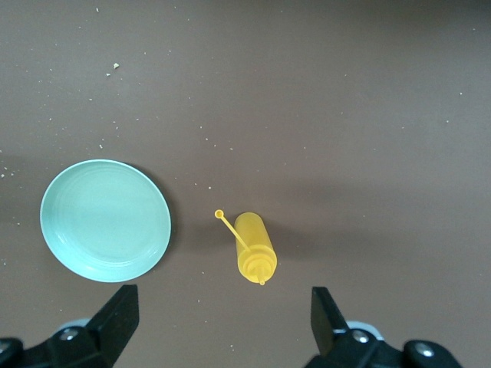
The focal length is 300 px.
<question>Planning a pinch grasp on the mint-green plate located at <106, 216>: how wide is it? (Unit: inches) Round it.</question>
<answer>8 inches</answer>
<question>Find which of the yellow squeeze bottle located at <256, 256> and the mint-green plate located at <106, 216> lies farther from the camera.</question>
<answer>the mint-green plate</answer>
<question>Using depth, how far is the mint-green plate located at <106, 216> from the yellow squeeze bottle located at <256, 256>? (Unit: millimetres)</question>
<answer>272 millimetres</answer>
